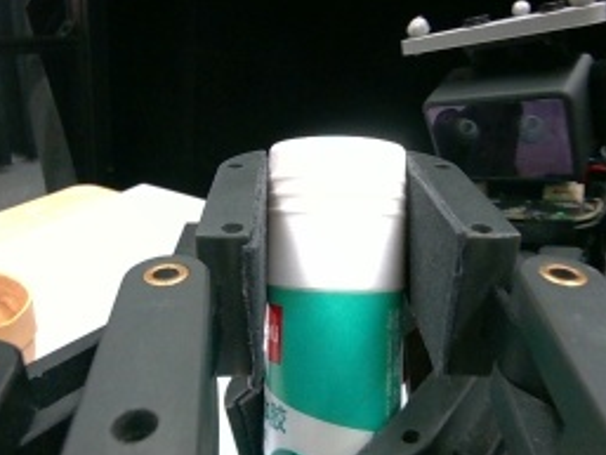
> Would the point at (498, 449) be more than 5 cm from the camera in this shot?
Yep.
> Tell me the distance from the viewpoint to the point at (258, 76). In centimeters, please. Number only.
103.9
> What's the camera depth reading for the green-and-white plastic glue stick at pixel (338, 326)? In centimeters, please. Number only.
8.0
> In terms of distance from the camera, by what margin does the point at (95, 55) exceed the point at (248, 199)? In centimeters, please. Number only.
123.7
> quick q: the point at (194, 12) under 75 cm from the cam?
Nope.
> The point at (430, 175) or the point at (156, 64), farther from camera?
point at (156, 64)
